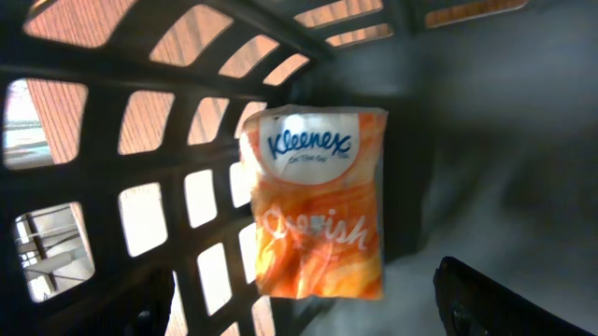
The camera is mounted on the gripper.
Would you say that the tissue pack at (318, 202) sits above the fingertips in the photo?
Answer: yes
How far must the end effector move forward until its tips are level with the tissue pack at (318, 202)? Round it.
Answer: 2 centimeters
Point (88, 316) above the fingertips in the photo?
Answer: no
